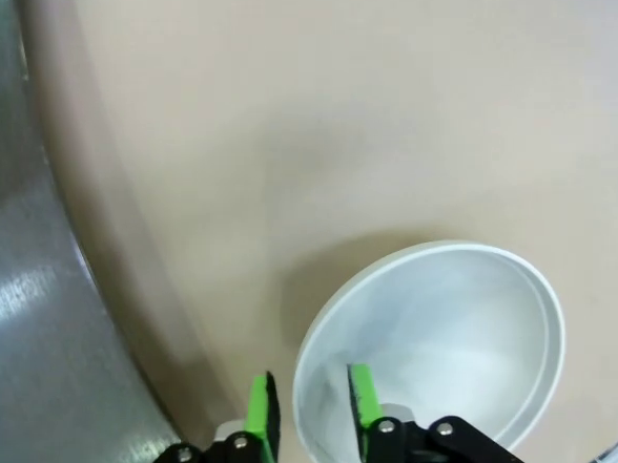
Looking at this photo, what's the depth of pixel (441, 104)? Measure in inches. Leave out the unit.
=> 6.1
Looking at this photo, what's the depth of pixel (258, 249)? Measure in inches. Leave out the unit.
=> 6.4
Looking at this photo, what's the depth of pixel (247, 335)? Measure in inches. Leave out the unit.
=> 6.7
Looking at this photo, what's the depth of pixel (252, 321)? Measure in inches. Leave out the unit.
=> 6.6
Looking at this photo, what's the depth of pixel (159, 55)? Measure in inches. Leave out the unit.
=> 5.7
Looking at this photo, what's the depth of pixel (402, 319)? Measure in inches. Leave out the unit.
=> 6.6
